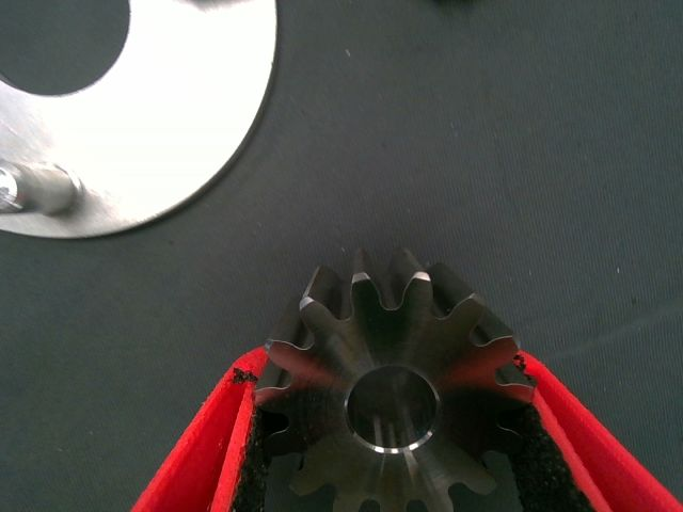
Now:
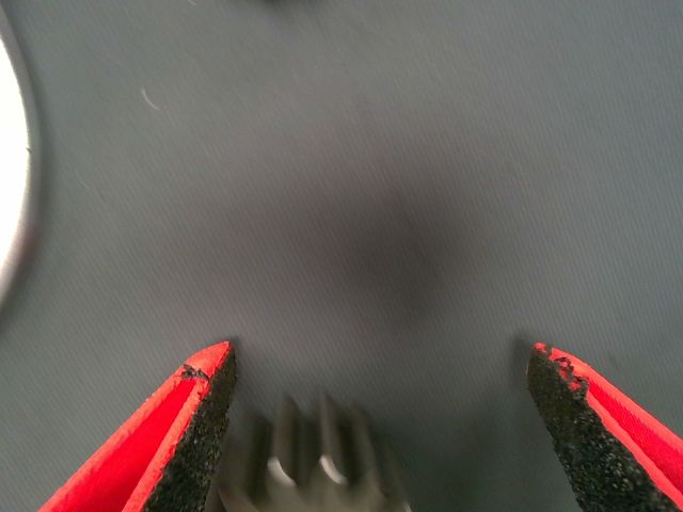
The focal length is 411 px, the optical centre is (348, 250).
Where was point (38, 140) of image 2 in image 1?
[279, 65]
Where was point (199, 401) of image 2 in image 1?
on the gripper
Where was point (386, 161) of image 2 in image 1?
[495, 122]
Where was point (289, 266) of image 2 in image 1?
[416, 183]
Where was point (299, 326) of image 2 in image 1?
[413, 229]
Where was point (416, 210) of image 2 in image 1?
[509, 160]
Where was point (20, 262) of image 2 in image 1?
[245, 143]
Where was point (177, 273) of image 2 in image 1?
[339, 173]
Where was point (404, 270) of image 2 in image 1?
[493, 201]
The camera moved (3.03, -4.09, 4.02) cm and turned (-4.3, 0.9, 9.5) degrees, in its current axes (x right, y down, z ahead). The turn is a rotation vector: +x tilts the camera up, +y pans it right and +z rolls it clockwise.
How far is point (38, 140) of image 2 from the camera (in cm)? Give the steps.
Same point in image 1: (279, 65)
Lens distortion: small
Without the rotation = (279, 65) rotated by (4.3, -0.9, -9.5) degrees = (236, 41)
Disparity in x = 236 - 38 = 198 px
Pixels from centre = 236 - 348 = -112 px
Depth = (focal length · move right - pixels from centre · move ahead) / disparity = (411 · 3.03 - (-112) · 4.02) / 198 = (1245.33 - (-450.24)) / 198 = 1695.57 / 198 = 8.6 cm
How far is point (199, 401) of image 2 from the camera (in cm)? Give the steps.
Same point in image 1: it moves with the camera, so can't triangulate
Depth ≈ 7.2 cm
